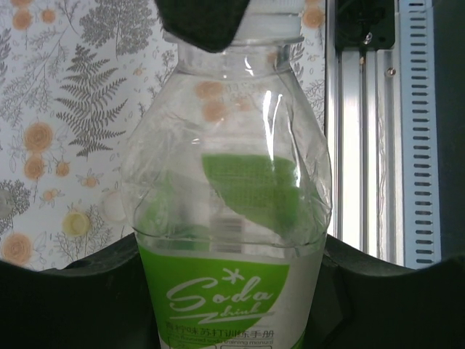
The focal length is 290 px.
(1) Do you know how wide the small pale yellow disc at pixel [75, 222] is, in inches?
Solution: 1.5
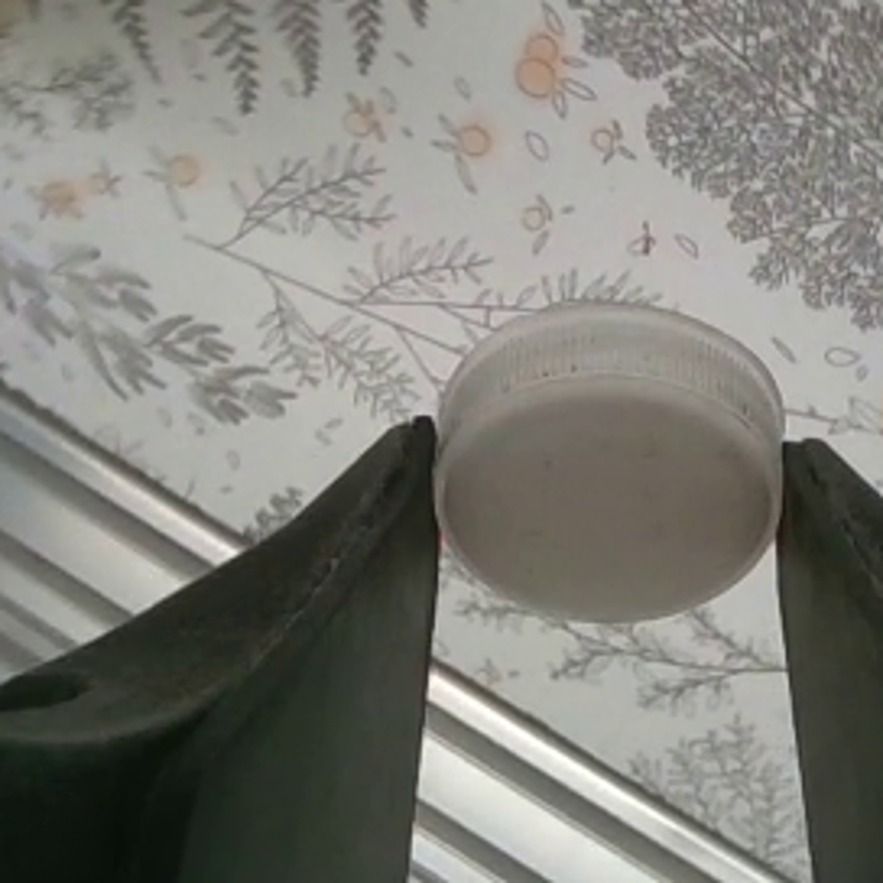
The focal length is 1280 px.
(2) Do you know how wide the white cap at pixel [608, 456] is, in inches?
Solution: 1.4
